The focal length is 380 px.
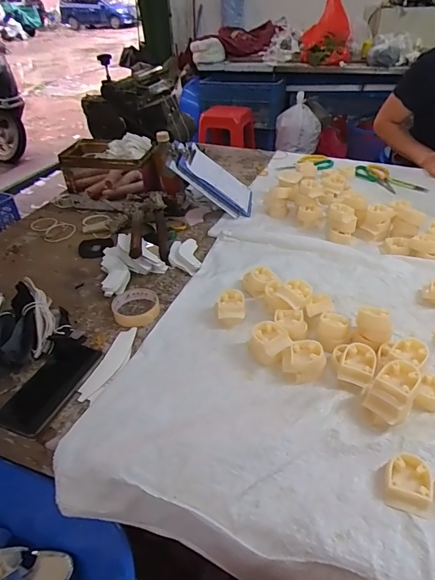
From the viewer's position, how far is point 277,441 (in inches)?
18.69

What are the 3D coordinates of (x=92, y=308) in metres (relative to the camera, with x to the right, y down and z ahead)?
(-0.233, 0.034, 0.709)

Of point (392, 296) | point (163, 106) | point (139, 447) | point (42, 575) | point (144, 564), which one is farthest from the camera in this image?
point (163, 106)

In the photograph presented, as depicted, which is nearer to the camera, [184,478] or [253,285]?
[184,478]

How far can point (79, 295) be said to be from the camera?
2.423 ft

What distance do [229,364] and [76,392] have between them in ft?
0.747

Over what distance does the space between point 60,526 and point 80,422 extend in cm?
19.6

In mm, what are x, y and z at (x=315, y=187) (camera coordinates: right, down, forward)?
(240, -251, 925)

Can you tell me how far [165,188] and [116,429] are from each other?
27.93 inches

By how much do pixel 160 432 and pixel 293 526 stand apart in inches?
7.59

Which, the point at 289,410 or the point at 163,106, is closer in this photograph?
the point at 289,410

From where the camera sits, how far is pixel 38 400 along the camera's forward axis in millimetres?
566

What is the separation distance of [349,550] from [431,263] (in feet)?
1.925

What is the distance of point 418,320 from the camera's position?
2.176 ft

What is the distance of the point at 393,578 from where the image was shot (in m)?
0.371

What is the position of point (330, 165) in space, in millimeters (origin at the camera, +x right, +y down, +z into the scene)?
(372, -412, 1256)

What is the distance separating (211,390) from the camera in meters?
0.550

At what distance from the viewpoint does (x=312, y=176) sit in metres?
1.126

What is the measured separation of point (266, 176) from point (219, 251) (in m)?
0.507

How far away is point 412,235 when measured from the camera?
85.3 cm

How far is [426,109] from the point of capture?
1.256 m

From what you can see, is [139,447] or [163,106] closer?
[139,447]

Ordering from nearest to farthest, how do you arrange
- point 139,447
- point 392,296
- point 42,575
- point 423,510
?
point 423,510 → point 139,447 → point 42,575 → point 392,296
